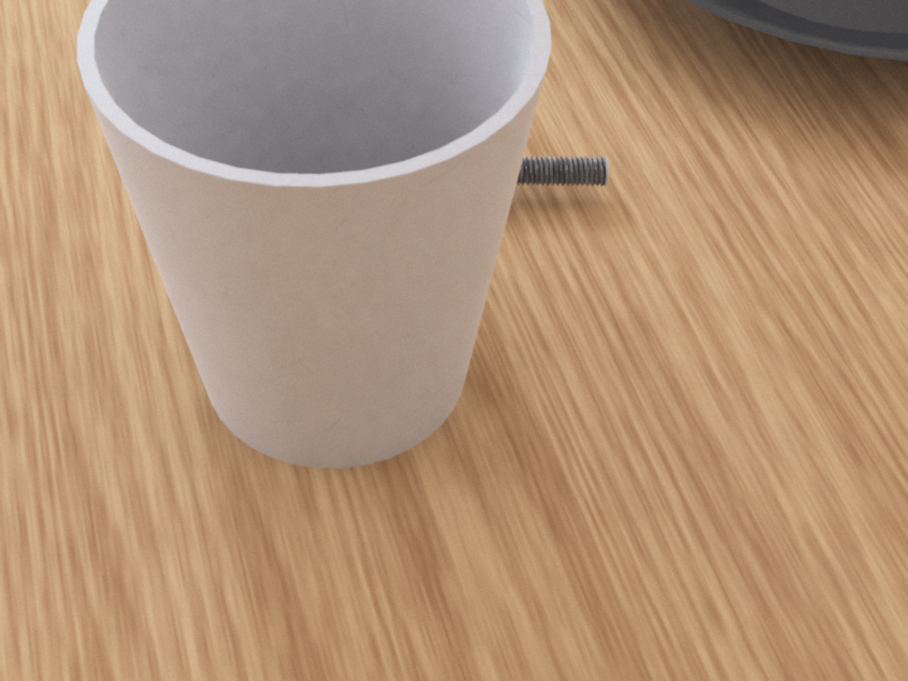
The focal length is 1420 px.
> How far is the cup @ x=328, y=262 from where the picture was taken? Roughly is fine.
~248 millimeters.
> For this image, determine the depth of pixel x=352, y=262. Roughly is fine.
~249 millimeters.
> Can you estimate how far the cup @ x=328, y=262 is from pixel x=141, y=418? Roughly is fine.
~90 millimeters.
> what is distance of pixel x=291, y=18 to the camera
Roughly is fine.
~301 millimeters.
